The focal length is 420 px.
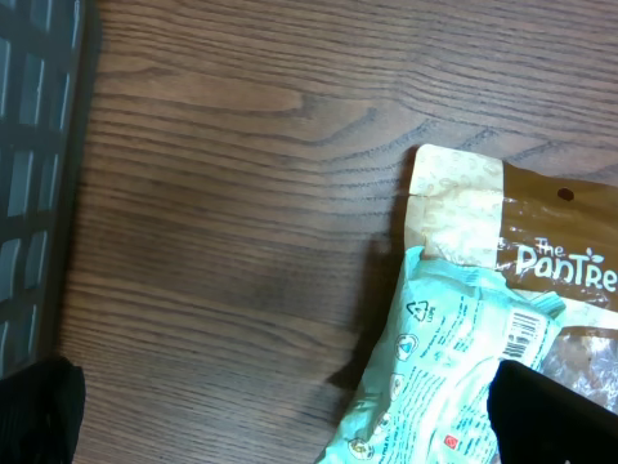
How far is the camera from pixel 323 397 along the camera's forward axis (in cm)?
24.4

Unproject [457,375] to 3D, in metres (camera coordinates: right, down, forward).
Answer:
(0.067, 0.065, 0.193)

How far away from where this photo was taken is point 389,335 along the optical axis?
19.5cm

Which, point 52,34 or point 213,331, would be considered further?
point 213,331

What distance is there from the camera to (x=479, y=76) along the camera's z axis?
0.23m

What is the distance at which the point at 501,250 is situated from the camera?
203mm

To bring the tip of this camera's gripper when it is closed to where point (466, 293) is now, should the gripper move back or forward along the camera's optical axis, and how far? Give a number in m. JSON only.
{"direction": "forward", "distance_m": 0.093}

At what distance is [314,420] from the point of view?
0.25m

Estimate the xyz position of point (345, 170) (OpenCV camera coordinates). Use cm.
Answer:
(1.9, -3.3, 23.0)

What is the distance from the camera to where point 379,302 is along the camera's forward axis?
238mm

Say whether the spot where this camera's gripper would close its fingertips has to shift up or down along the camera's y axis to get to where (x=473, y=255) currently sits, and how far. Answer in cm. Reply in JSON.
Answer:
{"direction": "up", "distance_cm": 2.3}

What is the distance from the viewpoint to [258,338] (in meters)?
0.24

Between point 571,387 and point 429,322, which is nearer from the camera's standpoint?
point 429,322

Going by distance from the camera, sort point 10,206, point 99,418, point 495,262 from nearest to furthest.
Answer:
1. point 10,206
2. point 495,262
3. point 99,418

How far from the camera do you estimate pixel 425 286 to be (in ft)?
0.61

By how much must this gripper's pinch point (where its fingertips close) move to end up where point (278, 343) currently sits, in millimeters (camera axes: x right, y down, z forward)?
(-9, 30, 146)

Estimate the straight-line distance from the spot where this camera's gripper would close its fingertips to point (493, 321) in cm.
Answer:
12.8

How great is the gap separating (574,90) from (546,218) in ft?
0.24

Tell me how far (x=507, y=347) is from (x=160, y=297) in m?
0.18

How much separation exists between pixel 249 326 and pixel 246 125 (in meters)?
0.11

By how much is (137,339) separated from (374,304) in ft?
0.46

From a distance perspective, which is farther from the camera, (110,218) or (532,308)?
(110,218)

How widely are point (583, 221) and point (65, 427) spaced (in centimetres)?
22.8

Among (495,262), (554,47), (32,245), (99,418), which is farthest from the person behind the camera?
(99,418)

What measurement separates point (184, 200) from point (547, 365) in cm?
20.6

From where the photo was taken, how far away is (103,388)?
243 millimetres

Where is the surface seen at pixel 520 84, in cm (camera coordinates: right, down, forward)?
(11.0, -7.7, 22.6)
